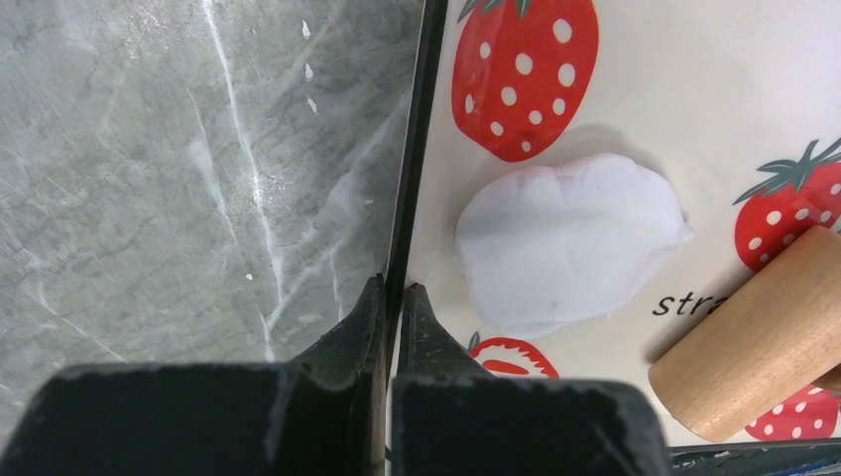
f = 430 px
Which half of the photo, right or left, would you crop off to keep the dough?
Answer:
left
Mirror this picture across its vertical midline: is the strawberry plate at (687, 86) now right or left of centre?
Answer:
left
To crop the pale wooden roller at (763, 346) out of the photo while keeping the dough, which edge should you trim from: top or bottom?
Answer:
bottom
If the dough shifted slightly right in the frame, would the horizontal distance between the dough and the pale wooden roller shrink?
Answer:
yes
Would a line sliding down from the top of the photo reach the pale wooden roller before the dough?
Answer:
no
